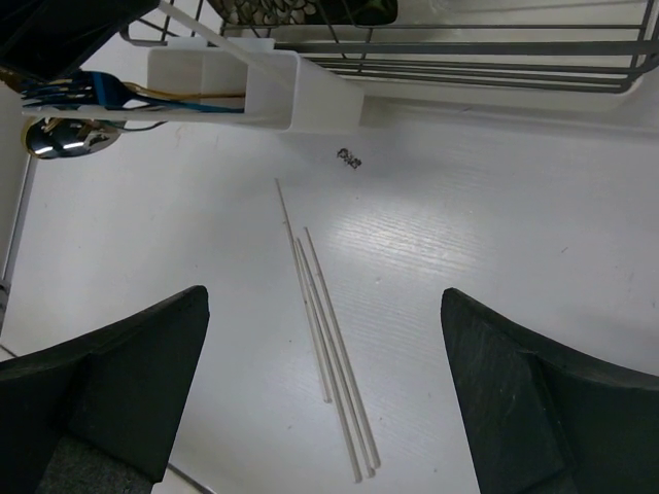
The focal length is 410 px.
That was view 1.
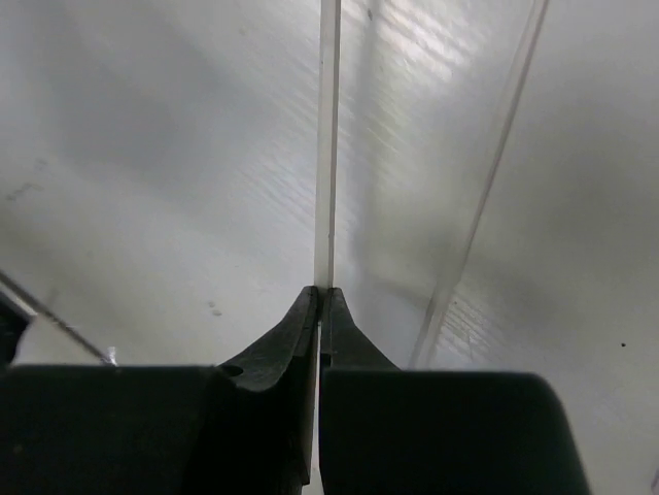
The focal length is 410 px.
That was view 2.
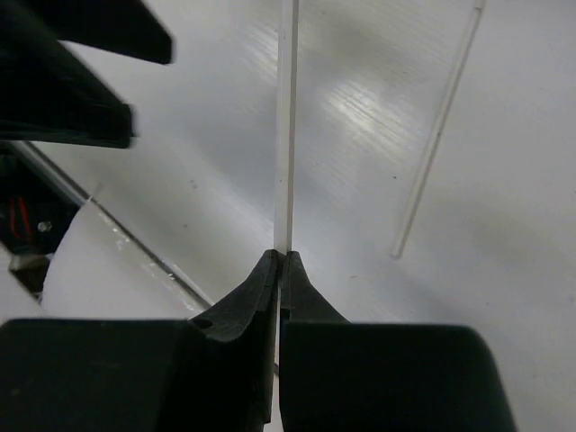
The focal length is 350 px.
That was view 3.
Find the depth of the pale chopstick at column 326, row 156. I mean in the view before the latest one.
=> around 16.0 centimeters
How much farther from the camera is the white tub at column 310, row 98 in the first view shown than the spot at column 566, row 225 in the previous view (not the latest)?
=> 13.1 centimeters
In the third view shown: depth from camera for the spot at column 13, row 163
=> around 37.2 centimeters
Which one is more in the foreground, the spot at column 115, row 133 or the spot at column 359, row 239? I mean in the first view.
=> the spot at column 115, row 133
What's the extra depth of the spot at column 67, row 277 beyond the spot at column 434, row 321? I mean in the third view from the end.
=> around 23.6 centimeters
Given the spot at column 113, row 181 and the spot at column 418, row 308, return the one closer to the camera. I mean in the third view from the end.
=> the spot at column 418, row 308
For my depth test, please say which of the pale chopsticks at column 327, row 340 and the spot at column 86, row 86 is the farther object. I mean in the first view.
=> the pale chopsticks at column 327, row 340
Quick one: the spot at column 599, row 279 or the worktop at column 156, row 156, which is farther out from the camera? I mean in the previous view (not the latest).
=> the worktop at column 156, row 156
